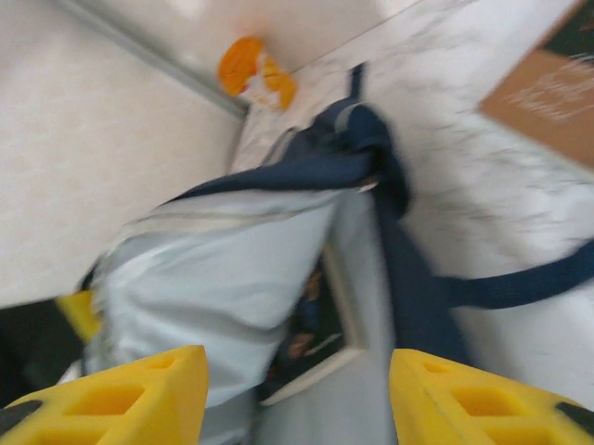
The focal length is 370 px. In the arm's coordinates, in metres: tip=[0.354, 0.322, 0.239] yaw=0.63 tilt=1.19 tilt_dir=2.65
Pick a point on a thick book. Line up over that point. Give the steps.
Thick book: at (322, 340)
Spot straight below the gripper: (571, 419)
Error right in the image ≈ -0.157 m
Error up in the image ≈ 0.068 m
Image right, in the arm's axes = (cos(yaw), sin(yaw)) = (cos(0.63), sin(0.63)) = (0.808, 0.589)
Image up, in the arm's axes = (-sin(yaw), cos(yaw)) = (-0.589, 0.808)
Move = error right × image right + error up × image up = -0.157 × (0.808, 0.589) + 0.068 × (-0.589, 0.808) = (-0.167, -0.038) m
Target = tip + move = (0.354, 0.322) + (-0.167, -0.038) = (0.187, 0.284) m
Length of the move = √((-0.167)² + (-0.038)²) = 0.171 m
Lined up before moving (within 0.02 m)? 0.171 ≥ 0.02, so no
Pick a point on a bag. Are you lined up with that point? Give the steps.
Bag: at (209, 271)
Spot straight below the gripper: (571, 419)
Error right in the image ≈ -0.125 m
Error up in the image ≈ 0.081 m
Image right, in the arm's axes = (cos(yaw), sin(yaw)) = (cos(0.63), sin(0.63)) = (0.808, 0.589)
Image up, in the arm's axes = (-sin(yaw), cos(yaw)) = (-0.589, 0.808)
Move = error right × image right + error up × image up = -0.125 × (0.808, 0.589) + 0.081 × (-0.589, 0.808) = (-0.149, -0.008) m
Target = tip + move = (0.354, 0.322) + (-0.149, -0.008) = (0.205, 0.314) m
Length of the move = √((-0.149)² + (-0.008)²) = 0.149 m
Lined up (within 0.02 m)? 0.149 ≥ 0.02, so no
